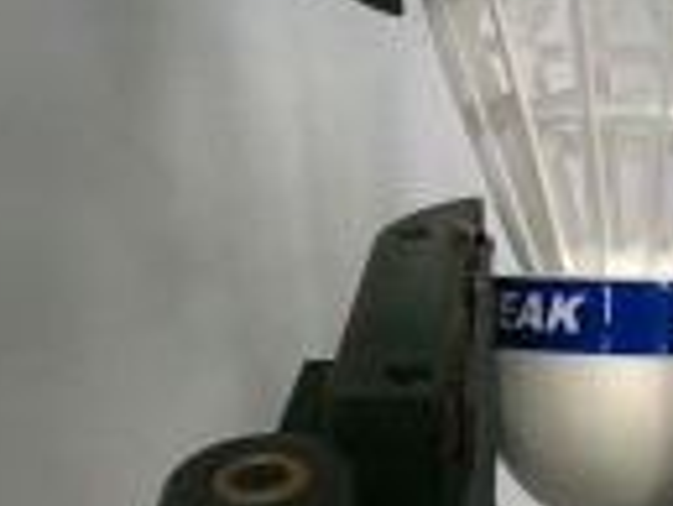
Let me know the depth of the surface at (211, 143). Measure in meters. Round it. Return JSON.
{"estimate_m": 0.22}
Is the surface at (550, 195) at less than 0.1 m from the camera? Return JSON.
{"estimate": true}
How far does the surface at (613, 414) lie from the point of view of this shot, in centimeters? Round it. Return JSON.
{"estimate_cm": 9}
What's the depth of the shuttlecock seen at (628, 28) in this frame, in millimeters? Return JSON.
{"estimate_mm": 80}
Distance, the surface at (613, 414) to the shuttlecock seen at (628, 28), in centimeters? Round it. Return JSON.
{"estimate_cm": 3}
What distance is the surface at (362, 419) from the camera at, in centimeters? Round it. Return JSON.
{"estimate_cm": 8}
